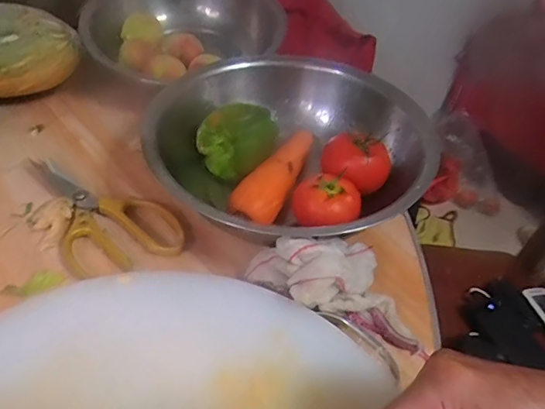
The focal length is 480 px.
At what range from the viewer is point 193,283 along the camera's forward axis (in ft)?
1.336

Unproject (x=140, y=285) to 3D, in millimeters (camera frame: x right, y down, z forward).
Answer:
(-110, 68, 402)

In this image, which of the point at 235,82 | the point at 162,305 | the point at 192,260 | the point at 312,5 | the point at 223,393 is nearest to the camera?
the point at 223,393

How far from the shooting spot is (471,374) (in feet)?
0.858

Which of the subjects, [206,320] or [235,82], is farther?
[235,82]

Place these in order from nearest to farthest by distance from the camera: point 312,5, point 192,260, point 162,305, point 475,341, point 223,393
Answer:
point 223,393, point 162,305, point 192,260, point 475,341, point 312,5

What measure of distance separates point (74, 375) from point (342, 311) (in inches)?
8.51

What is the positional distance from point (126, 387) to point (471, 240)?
1.356 meters

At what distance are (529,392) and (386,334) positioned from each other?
0.173 m

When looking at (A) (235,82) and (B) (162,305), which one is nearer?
(B) (162,305)

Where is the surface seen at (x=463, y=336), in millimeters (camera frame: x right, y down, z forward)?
(302, 209, 762)

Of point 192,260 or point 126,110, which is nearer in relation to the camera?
point 192,260

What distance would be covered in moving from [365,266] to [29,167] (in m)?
0.380

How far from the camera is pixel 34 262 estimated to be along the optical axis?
1.485 ft

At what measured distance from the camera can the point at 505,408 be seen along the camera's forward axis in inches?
9.79

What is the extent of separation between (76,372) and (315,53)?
35.93 inches

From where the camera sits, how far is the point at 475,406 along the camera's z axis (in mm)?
254

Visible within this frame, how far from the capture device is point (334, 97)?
59.9 cm

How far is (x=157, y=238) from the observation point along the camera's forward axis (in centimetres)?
48.7

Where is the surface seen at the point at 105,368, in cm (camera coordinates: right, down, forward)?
(-12.4, 12.2, 35.9)

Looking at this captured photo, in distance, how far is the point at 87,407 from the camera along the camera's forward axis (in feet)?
1.109

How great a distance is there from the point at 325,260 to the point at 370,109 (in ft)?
0.862

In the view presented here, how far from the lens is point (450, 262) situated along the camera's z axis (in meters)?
0.866
